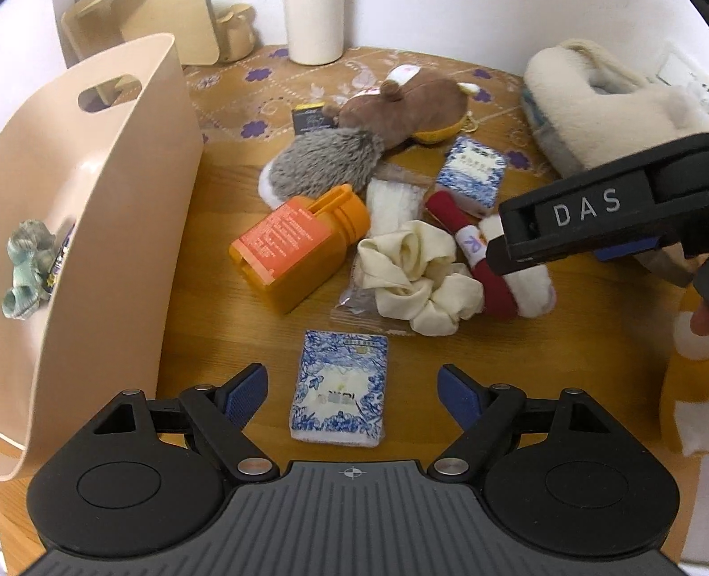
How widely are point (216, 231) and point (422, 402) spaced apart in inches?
7.25

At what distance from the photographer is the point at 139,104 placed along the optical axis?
0.408 feet

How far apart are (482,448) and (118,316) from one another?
161mm

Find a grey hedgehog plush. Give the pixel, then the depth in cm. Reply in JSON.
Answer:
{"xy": [323, 165], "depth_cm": 20.6}

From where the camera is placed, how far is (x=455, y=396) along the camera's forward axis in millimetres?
113

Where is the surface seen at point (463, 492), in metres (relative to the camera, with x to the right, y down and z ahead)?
(0.020, 0.038, 0.051)

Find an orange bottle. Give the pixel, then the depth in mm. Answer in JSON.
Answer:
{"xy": [297, 243], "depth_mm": 167}

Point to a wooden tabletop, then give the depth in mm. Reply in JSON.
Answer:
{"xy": [591, 337], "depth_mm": 207}

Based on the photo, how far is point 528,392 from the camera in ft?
0.629

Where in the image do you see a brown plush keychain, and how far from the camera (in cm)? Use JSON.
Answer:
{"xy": [408, 109], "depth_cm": 21.6}

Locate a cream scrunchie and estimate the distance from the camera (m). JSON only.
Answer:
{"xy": [417, 274], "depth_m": 0.176}

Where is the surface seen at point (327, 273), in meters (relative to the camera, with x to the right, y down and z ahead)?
(-0.017, -0.009, 0.201)

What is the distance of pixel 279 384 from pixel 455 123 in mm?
224

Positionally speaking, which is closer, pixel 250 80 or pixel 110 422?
pixel 110 422

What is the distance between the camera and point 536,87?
0.751 feet

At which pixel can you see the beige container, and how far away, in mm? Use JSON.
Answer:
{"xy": [118, 248], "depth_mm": 128}

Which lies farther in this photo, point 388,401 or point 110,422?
point 388,401

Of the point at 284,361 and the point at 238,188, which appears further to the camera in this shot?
the point at 238,188

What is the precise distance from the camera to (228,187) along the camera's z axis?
0.800 ft

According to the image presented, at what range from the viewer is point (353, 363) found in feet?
0.586

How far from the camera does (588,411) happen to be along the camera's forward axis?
0.239 feet

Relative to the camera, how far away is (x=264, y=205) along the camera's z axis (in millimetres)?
237

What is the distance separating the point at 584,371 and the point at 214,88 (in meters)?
0.444
